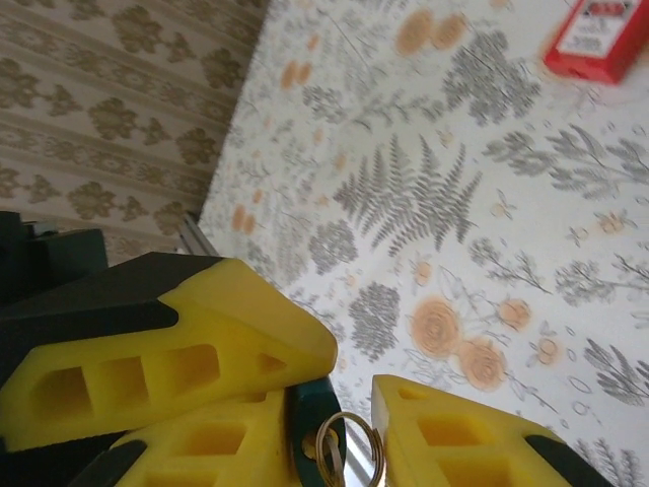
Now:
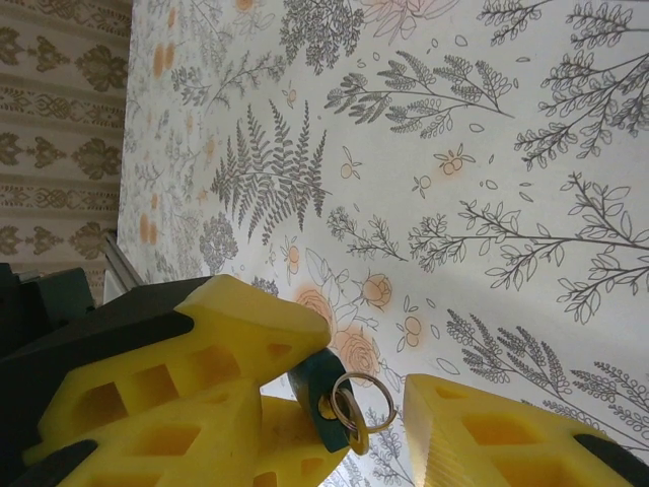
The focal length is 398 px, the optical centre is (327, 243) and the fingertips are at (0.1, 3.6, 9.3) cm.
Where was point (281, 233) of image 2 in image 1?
[413, 249]
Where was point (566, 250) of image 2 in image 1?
out of view
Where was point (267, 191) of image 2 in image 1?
[403, 211]
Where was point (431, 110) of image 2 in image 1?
[598, 177]
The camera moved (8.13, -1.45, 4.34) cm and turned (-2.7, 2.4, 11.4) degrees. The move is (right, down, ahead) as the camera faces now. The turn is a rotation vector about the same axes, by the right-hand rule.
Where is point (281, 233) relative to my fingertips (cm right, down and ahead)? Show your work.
Match in image 1: (413, 249)
Lens distortion: small
With the camera's turn undone = (413, 249) rotated by (2.7, -2.4, -11.4) degrees = (394, 215)
Disparity in x = 394 − 281 = 113 px
Pixels from centre = 394 − 327 = 67 px
Depth = (focal length × move right − pixels from centre × move ahead) ÷ disparity = (398 × 8.13 − 67 × 4.34) ÷ 113 = (3235.74 − 290.78) ÷ 113 = 2944.96 ÷ 113 = 26.1 cm
Right of the camera = (x − centre x) × depth ÷ focal length = (281 − 327) × 26.1 ÷ 398 = -3.0 cm
Down from the camera = (y − centre y) × depth ÷ focal length = (233 − 243) × 26.1 ÷ 398 = -0.7 cm
From the fingertips = (right, down, depth) − fingertips = (-3.0, -0.7, 26.1) − (0.1, 3.6, 9.3) = (-3.1, -4.3, 16.8) cm
Between the fingers? no
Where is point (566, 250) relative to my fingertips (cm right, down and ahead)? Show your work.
Match in image 1: out of view, so can't triangulate
Depth ≈ 13.0 cm
Right of the camera = (x − centre x) × depth ÷ focal length = (566 − 327) × 13.0 ÷ 398 = 7.8 cm
Down from the camera = (y − centre y) × depth ÷ focal length = (250 − 243) × 13.0 ÷ 398 = 0.2 cm
From the fingertips = (right, down, depth) − fingertips = (7.8, 0.2, 13.0) − (0.1, 3.6, 9.3) = (7.7, -3.4, 3.7) cm
Between the fingers? no
